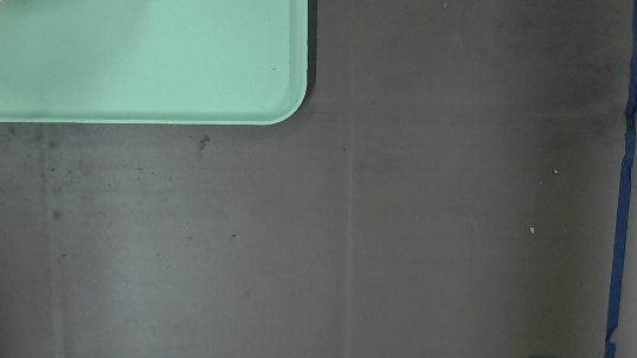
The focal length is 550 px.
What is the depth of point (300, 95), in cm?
44.3
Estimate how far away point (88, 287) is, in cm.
46.6
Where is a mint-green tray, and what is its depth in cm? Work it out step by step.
Pixel: (163, 10)
Edge pixels: (0, 4), (307, 7)
Apparent size = √((307 − 0)² + (7 − 4)²) = 307 px
Real size ≈ 24.1 cm
Distance = focal length × real size / apparent size = 550 × 24.1 / 307 = 43.2 cm
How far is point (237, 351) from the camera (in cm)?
47.7
